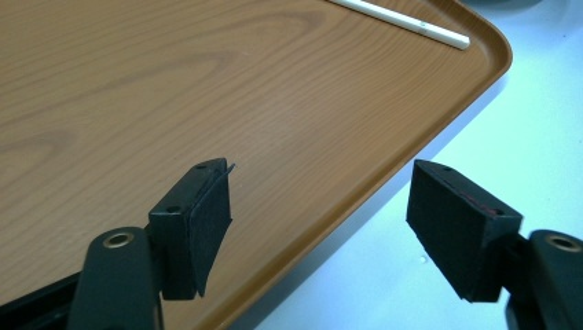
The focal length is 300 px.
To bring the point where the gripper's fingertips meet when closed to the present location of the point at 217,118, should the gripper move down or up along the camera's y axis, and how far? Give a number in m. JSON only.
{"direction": "up", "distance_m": 0.033}

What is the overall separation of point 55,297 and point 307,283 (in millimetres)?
98

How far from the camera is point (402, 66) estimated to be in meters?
0.203

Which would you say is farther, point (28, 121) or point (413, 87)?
point (413, 87)

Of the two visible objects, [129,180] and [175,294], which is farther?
[129,180]

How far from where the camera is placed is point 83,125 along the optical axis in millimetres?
156

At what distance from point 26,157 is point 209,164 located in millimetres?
116

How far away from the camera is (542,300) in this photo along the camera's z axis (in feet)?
0.180

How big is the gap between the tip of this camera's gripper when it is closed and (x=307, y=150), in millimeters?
54

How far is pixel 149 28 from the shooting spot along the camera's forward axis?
19.0 centimetres

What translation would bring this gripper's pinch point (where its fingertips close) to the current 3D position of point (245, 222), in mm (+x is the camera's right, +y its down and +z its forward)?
(-32, 20, 30)

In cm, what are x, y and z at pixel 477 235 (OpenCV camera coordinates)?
(4.5, 1.7, 7.1)

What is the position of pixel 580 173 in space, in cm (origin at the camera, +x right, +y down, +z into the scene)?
(18.0, 0.5, 18.5)

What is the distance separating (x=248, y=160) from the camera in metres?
0.158

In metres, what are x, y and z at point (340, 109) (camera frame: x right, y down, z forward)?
(0.029, -0.034, 0.181)

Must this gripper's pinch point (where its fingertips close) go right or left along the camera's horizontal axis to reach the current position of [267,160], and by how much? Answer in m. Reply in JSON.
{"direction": "left", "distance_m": 0.023}

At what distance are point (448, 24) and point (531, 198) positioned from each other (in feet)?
0.460

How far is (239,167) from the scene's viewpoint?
15.6 centimetres

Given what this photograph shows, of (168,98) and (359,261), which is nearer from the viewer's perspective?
(359,261)

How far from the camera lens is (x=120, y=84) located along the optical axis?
16.9 cm

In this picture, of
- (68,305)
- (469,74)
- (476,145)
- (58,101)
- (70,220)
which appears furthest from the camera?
(469,74)

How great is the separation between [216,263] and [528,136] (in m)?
0.208

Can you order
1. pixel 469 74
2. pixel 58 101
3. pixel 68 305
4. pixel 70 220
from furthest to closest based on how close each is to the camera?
1. pixel 469 74
2. pixel 58 101
3. pixel 70 220
4. pixel 68 305

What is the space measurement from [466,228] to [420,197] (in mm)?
21

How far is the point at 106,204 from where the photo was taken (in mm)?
139

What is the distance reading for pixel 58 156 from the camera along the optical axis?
147 mm

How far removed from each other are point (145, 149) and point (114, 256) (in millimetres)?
104
